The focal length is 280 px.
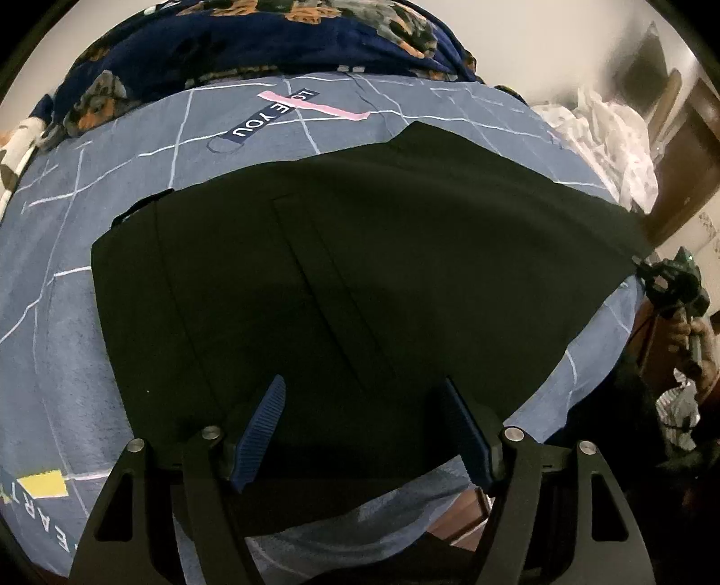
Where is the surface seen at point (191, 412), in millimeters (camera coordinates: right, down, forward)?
(-71, 45, 94)

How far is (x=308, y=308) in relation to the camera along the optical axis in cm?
12.6

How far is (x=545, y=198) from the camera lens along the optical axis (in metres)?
0.230

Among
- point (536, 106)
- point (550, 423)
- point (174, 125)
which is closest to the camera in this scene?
point (550, 423)

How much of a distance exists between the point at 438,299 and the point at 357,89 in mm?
318

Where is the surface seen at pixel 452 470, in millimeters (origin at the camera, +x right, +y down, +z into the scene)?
(46, 84, 116)

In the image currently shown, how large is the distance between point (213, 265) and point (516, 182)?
0.913 ft

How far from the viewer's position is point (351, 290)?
134mm

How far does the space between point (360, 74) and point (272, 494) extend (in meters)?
0.491

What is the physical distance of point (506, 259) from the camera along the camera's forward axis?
17.1cm

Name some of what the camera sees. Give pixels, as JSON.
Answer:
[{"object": "blue bedsheet", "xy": [67, 315]}, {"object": "dark blue patterned blanket", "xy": [269, 40]}]

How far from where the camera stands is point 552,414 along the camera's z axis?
14.5cm

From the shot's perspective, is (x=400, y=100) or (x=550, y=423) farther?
(x=400, y=100)

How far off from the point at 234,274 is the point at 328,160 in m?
0.098

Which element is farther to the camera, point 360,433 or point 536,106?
point 536,106

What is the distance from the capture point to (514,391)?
130 mm

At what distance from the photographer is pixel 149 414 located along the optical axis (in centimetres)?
8.8

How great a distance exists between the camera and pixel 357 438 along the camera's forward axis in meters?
0.107
